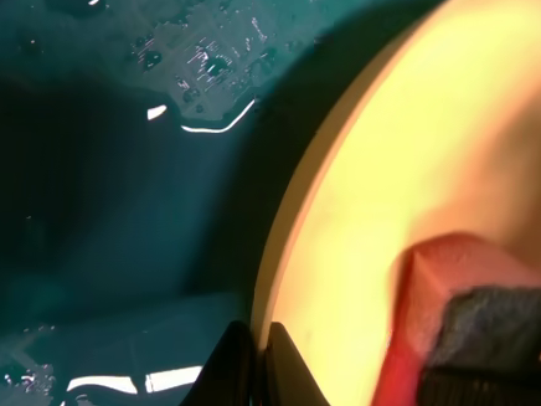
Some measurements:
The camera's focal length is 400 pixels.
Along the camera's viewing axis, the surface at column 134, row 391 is 11.0 cm out.
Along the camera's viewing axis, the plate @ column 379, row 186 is 11.1 cm out.
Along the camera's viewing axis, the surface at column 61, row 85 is 8.7 cm out.
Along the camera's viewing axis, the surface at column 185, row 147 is 10.1 cm out.
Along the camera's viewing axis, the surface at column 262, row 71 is 10.5 cm out.
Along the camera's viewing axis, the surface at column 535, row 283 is 11.1 cm out.
